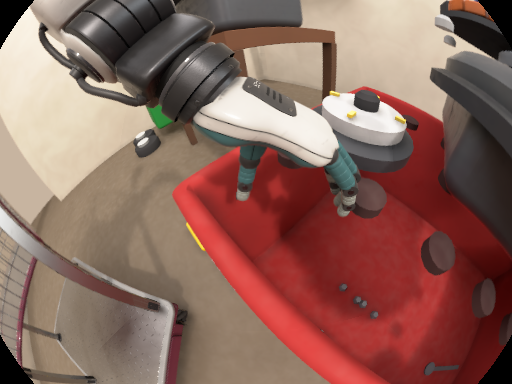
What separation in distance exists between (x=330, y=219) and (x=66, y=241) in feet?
6.315

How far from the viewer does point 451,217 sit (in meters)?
0.419

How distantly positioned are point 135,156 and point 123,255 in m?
1.040

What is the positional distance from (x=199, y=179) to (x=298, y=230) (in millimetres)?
496

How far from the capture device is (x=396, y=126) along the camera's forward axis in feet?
0.605

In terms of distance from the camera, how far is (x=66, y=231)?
35.11 inches

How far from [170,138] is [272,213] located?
1.384m

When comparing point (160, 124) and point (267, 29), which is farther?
point (160, 124)

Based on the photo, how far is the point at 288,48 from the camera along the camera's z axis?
1676mm

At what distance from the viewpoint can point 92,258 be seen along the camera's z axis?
713mm

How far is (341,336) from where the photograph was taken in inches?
15.05

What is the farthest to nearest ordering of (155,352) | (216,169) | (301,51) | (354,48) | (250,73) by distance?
(250,73) > (301,51) > (354,48) > (155,352) > (216,169)

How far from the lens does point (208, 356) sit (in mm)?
414

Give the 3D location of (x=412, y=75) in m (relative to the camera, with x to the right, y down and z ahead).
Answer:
(1.351, -1.005, 0.848)

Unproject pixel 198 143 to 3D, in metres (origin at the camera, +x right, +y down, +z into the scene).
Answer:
(-0.446, -0.376, 1.287)

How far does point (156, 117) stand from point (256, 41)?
1.256m

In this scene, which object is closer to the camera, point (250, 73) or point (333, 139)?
point (333, 139)

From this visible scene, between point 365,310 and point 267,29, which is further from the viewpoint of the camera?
point 365,310

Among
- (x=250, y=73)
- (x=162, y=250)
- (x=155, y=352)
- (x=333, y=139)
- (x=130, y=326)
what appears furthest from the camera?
(x=250, y=73)

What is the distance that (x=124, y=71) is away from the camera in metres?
0.063

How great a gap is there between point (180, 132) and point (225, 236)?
1.572 m

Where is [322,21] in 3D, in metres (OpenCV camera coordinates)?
(0.684, -1.755, 1.117)

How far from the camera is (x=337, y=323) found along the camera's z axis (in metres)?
0.416
